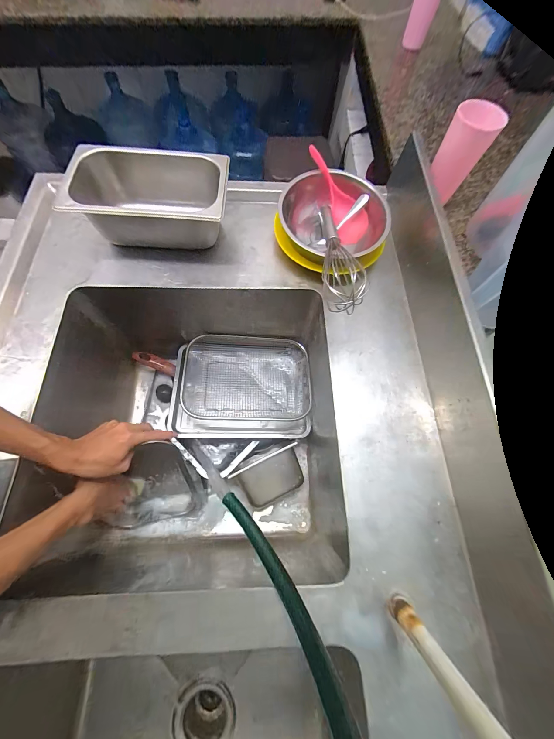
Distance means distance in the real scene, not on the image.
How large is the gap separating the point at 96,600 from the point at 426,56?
1.484 m

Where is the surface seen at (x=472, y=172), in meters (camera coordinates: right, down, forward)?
(0.446, -0.450, 0.631)

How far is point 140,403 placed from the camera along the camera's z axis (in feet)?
2.369

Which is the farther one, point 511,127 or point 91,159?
point 511,127

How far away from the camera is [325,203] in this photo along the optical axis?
569 mm

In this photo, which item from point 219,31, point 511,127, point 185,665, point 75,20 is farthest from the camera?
point 219,31

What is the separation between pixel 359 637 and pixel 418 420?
0.954 ft

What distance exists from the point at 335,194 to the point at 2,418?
0.649 meters

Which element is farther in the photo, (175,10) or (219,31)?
(219,31)

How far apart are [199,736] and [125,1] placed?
1850 millimetres

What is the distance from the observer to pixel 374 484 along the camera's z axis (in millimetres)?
399

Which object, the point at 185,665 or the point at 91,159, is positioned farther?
the point at 185,665

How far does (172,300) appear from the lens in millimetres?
551

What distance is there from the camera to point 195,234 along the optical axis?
52.0cm

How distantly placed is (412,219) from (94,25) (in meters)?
1.158

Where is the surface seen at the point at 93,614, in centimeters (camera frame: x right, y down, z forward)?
(-21.5, 28.6, 32.3)

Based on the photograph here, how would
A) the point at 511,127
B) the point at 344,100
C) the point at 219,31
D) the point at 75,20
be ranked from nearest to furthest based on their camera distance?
the point at 511,127 < the point at 75,20 < the point at 219,31 < the point at 344,100

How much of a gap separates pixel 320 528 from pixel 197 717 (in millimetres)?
412

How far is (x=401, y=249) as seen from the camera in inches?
25.94

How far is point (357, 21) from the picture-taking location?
0.907m

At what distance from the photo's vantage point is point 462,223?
571 mm

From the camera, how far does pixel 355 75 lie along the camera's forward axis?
1.142 m

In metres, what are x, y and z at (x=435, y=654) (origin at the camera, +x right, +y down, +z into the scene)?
(0.151, 0.273, 0.264)
